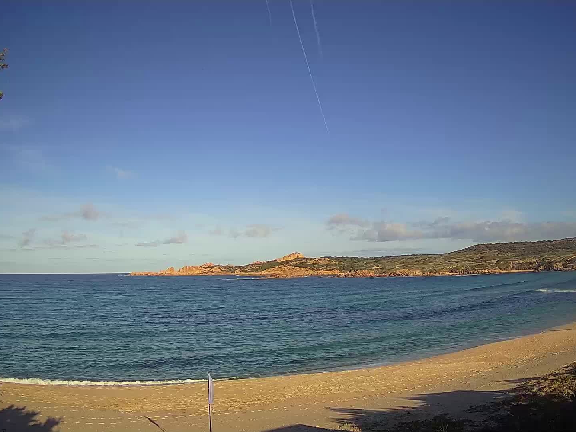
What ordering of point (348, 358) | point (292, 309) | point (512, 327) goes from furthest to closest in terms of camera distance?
point (292, 309)
point (512, 327)
point (348, 358)

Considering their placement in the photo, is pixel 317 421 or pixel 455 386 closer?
pixel 317 421

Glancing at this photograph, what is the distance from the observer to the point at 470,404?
36.9 feet

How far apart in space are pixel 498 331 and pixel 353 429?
20889 mm

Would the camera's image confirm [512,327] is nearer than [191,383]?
No

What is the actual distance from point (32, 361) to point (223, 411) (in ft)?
49.5

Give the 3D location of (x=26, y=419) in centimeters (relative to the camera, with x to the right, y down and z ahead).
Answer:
(-775, 603, 1328)

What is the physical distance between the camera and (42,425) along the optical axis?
42.0ft

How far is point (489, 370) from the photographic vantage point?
16.4m

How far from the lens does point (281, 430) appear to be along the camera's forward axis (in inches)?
443

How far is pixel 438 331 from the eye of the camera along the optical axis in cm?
2880

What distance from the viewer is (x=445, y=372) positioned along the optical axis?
55.0 feet

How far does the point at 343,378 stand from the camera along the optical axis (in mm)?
17258

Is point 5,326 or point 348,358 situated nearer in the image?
point 348,358

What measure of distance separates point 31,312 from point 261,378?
38471mm

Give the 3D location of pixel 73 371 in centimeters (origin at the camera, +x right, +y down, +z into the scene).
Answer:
(-1015, 735, 2115)

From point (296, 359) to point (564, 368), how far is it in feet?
39.2

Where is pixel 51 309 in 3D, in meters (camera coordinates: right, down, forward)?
(-26.33, 10.41, 49.84)

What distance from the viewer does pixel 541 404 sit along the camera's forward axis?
873 cm

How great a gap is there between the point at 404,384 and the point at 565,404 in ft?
26.2

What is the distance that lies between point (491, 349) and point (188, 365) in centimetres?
1478

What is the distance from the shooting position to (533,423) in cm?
754

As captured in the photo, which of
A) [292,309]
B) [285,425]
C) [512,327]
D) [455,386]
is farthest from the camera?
[292,309]
